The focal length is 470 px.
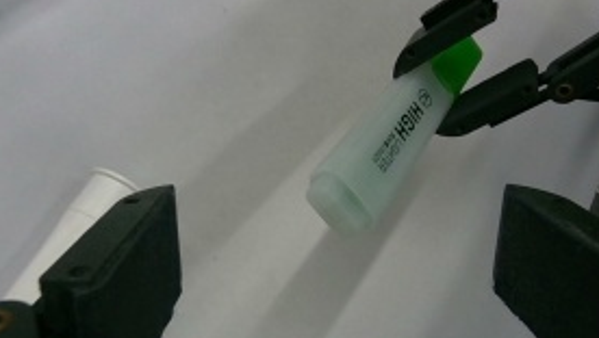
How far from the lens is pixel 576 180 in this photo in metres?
0.276

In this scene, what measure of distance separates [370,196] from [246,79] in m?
0.118

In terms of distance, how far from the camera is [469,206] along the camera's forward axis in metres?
0.245

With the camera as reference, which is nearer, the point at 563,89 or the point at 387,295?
the point at 563,89

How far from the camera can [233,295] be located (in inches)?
7.51

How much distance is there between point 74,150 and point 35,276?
0.064m

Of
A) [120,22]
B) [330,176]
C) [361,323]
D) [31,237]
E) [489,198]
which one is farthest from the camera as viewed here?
[489,198]

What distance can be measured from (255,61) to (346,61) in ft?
0.172

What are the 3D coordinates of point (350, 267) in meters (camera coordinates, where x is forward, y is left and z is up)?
(0.211, -0.023, -0.045)

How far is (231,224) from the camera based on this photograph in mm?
204

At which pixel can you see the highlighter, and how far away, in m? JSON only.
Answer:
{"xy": [391, 137], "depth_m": 0.158}

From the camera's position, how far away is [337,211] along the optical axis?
0.146m

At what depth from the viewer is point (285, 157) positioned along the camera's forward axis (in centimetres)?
22.6

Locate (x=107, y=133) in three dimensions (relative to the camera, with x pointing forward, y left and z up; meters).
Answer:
(0.205, 0.084, 0.016)

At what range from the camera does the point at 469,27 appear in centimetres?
16.1

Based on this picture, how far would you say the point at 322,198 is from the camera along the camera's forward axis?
14.7 centimetres

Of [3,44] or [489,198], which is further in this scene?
[489,198]
